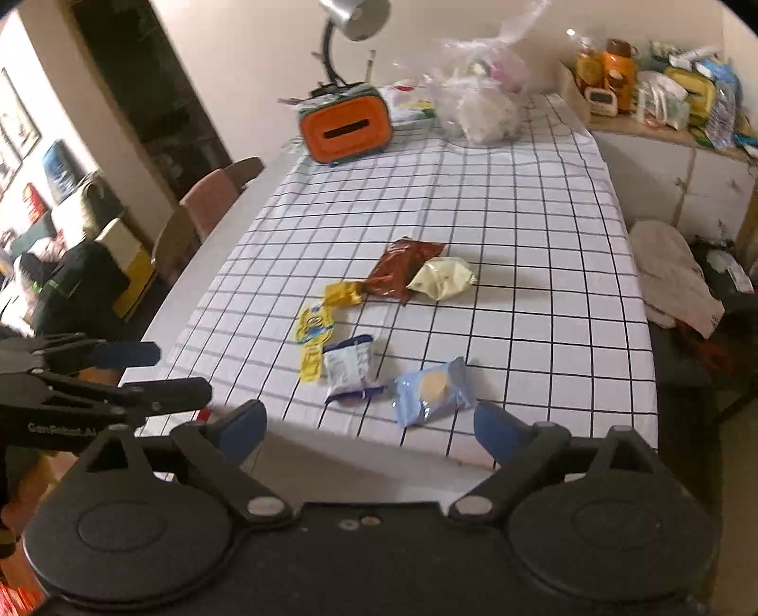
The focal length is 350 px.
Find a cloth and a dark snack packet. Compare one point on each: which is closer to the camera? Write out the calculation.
Cloth: at (672, 283), depth ≈ 58.7 cm
Dark snack packet: at (403, 257), depth ≈ 42.3 cm
Comparison: 42.3 < 58.7
Closer to the camera: dark snack packet
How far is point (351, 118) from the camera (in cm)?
63.7
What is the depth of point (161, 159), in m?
2.79
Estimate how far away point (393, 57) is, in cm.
83.3
